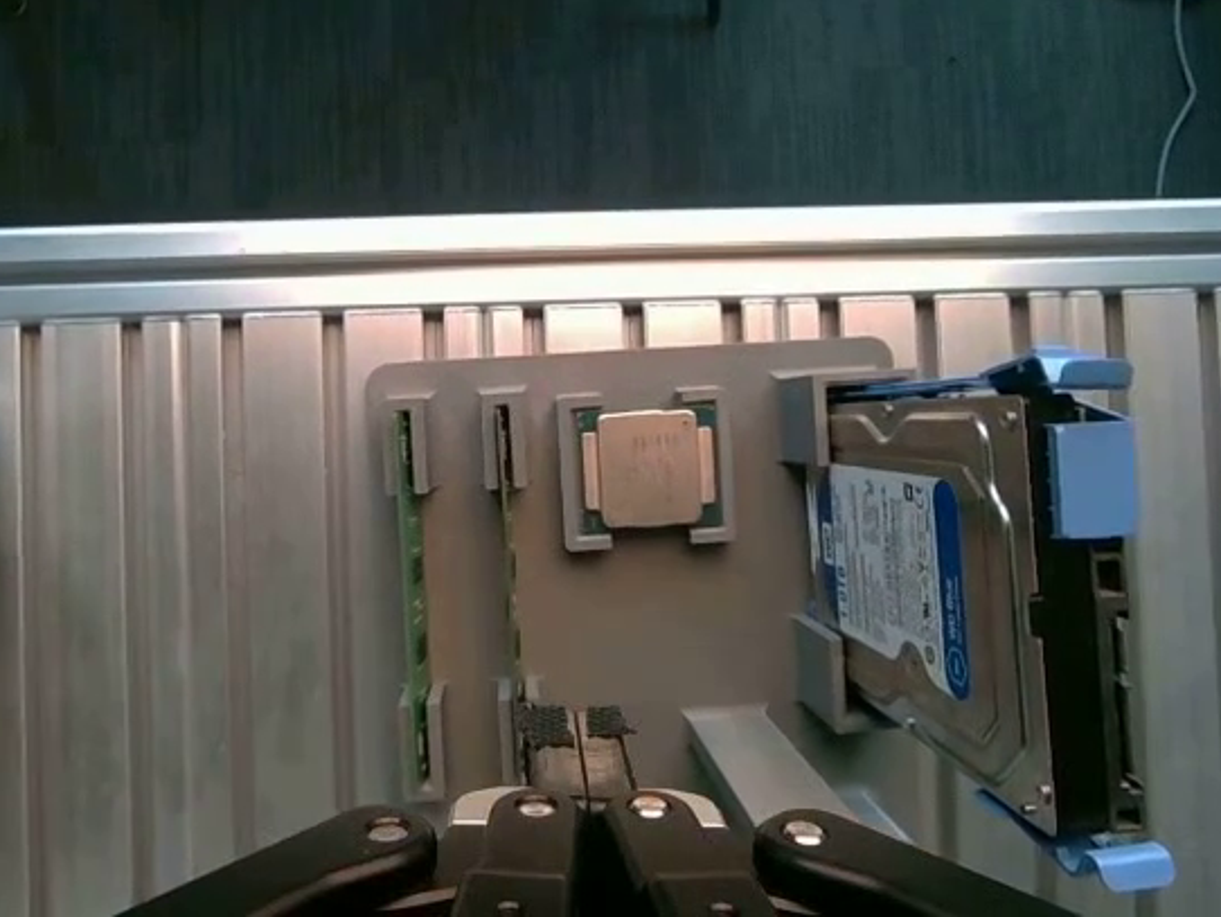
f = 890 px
Moving the square silver processor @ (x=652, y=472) over to the hard drive requires a horizontal shift in the frame to the right.
Relative to the square silver processor, the hard drive in camera depth is closer.
Vertical direction of the square silver processor from the hard drive in the frame: up
